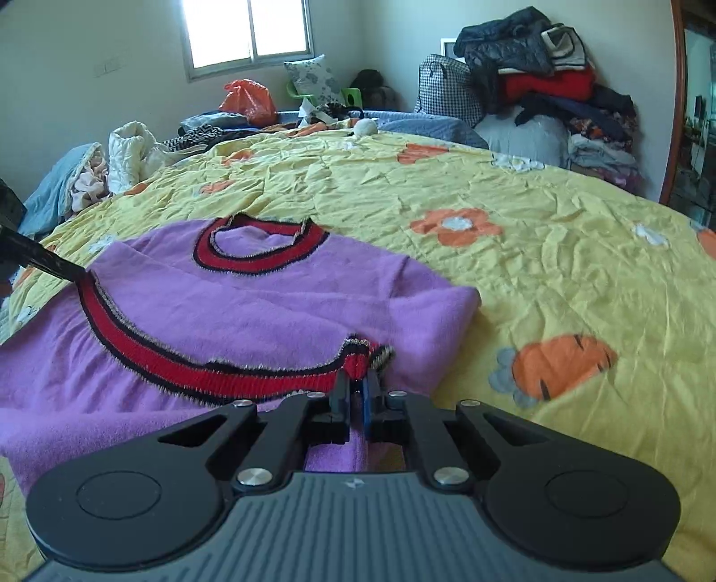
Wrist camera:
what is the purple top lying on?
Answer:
it's lying on a yellow bedspread with flowers on it.
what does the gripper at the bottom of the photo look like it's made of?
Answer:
it looks like mostly black plastic with some metal screws.
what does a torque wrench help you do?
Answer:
it helps you tighten a bolt to a set amount of torque.
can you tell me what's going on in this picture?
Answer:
a black gripper is at the trim of a purple top laid out on a yellow flowered bedspread, with piles of clothes and bags in the room behind it.
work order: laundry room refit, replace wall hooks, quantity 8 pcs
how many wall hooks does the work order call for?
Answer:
8 pcs
depth check: pixel 396,365 vs pixel 168,179, which is farther
Answer:
pixel 168,179
